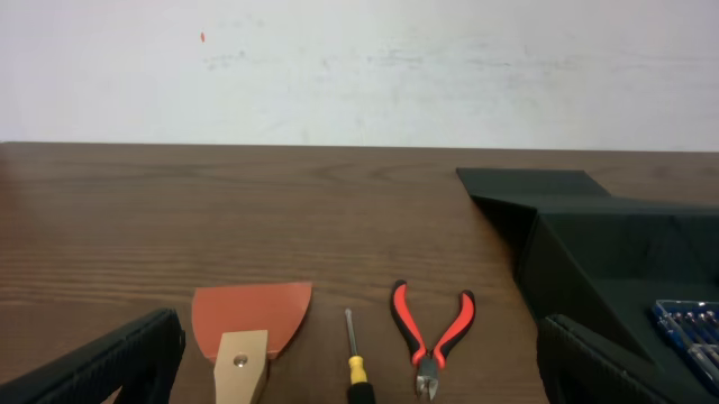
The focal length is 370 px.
> Judging by the camera image, is 'the gripper is not to the left of the wooden handle' false or true?
true
> If this photo were mirrored left to right, would the wooden handle end up on the right half?
yes
